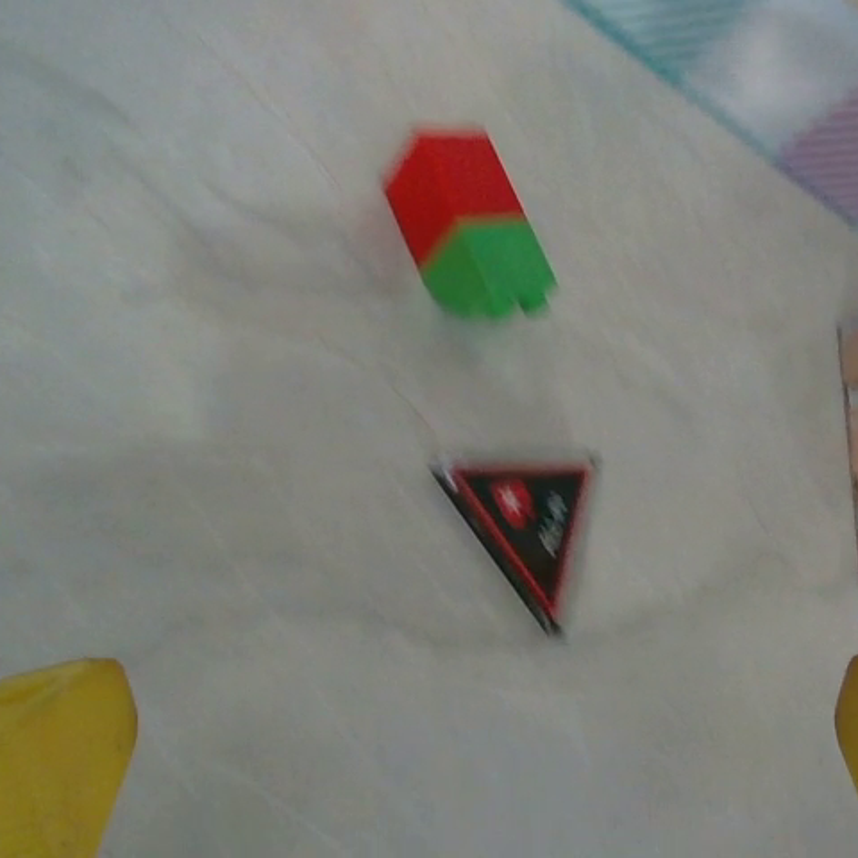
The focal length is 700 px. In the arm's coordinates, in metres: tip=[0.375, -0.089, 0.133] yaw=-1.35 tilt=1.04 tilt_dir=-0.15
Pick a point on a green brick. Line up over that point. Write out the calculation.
Green brick: at (490, 269)
Where the gripper would land: (250, 744)
Offset right in the image ≈ 0.049 m
Offset up in the image ≈ 0.147 m
Image right, in the arm's axes = (cos(yaw), sin(yaw)) = (cos(-1.35), sin(-1.35)) = (0.219, -0.976)
Image up, in the arm's axes = (-sin(yaw), cos(yaw)) = (0.976, 0.219)
Move = offset right × image right + offset up × image up = 0.049 × (0.219, -0.976) + 0.147 × (0.976, 0.219) = (0.154, -0.016) m
Target = tip + move = (0.375, -0.089) + (0.154, -0.016) = (0.529, -0.105) m
Distance to move = √(0.154² + (-0.016)²) = 0.155 m
Lined up before the move (within 0.02 m)? 0.155 ≥ 0.02, so no
